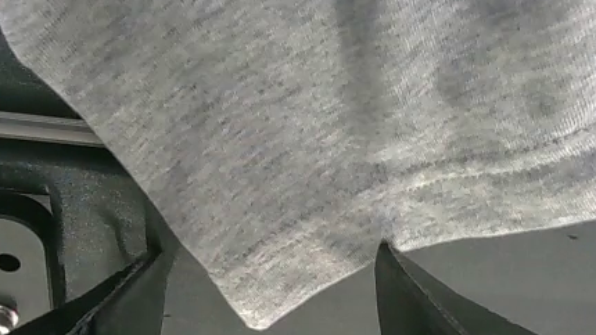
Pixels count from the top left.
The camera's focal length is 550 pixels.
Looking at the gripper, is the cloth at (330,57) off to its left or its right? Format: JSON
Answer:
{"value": "right"}
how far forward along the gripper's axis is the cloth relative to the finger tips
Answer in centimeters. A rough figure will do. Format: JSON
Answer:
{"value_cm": 2}
